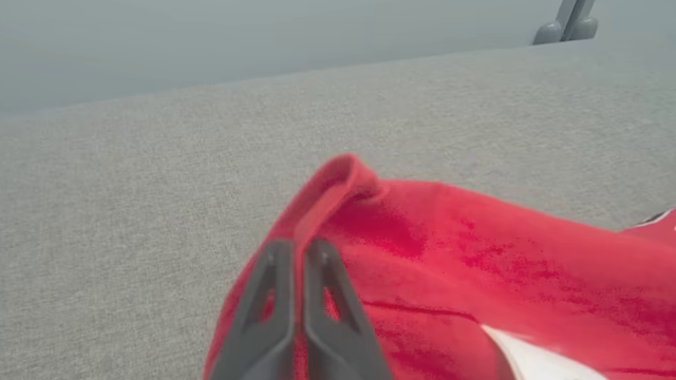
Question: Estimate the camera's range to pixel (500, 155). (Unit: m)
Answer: The depth is 0.287 m.

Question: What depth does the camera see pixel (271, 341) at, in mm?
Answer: Approximately 76 mm.

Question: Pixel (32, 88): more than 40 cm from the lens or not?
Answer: Yep

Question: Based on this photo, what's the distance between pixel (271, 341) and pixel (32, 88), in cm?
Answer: approx 60.1 cm

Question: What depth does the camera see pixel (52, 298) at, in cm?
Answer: 19.1 cm or so.

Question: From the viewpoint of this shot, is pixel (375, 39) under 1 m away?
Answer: Yep

